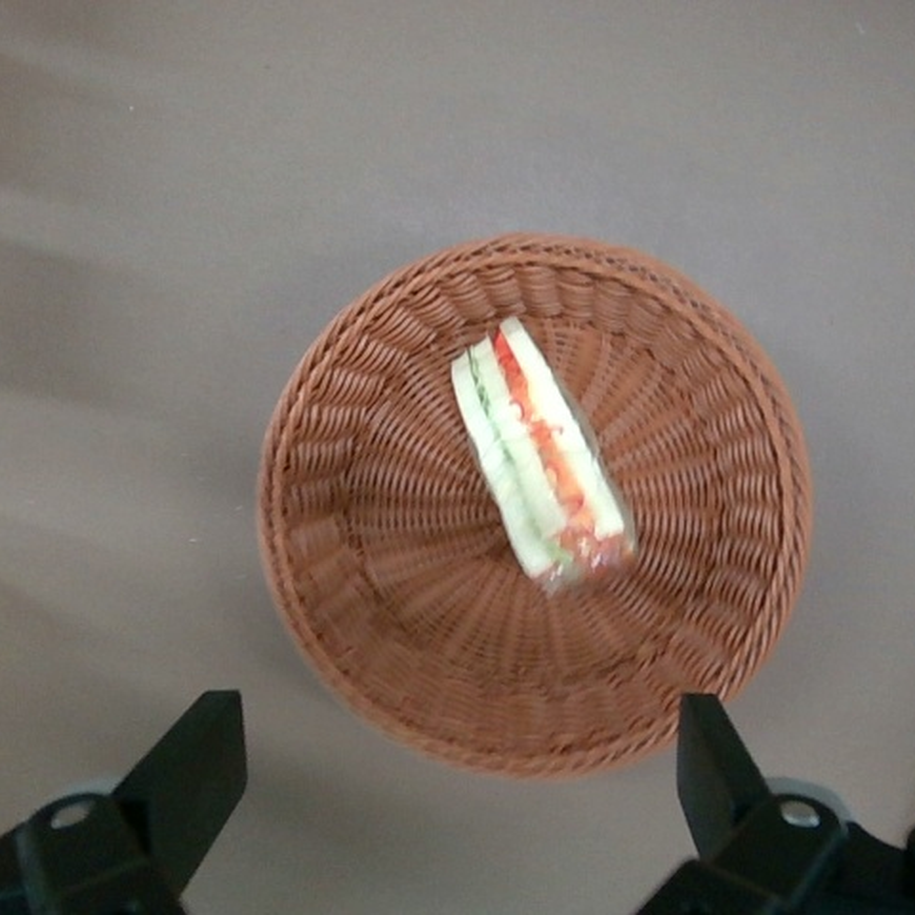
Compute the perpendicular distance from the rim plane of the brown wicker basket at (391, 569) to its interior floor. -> about 4.7 centimetres
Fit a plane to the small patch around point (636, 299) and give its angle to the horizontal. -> about 62 degrees
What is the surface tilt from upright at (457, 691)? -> about 40 degrees
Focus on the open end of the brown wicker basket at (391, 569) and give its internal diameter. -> about 27.5 centimetres
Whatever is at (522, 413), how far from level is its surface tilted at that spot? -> about 49 degrees
